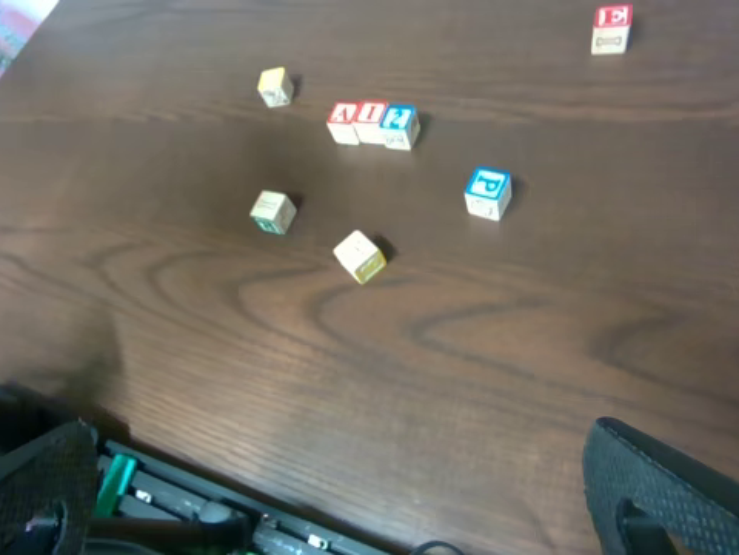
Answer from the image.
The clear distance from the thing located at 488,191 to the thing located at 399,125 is 3.6in.
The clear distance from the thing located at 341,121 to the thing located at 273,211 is 3.5in.
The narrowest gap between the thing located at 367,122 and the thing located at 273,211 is 3.9in.
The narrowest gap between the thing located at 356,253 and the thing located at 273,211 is 3.1in.
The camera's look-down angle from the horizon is 58°.
